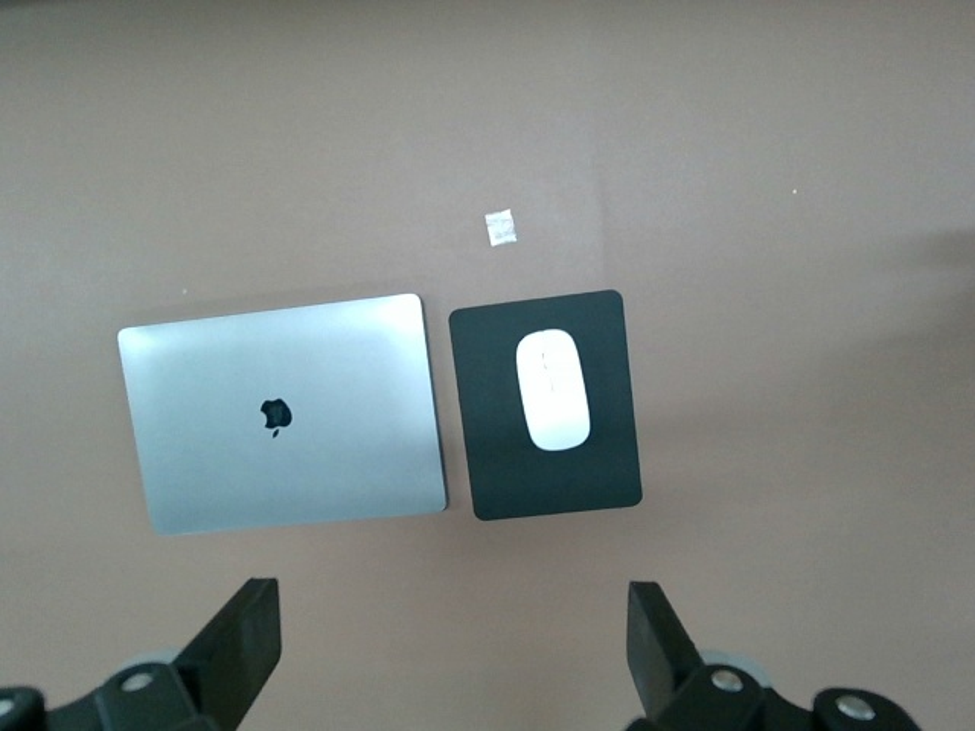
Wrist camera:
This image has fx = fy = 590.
**Question:** Do you know how wide the white mouse at [553, 392] is in mm?
**Answer:** 59 mm

**Question:** Please tell me the depth of the white mouse at [553, 392] as seen from the camera. Answer in mm.
**Answer:** 562 mm

**Question:** Can you measure the small pale scrap at [498, 229] to the closed silver laptop at [282, 411] in mm?
**Answer:** 272 mm

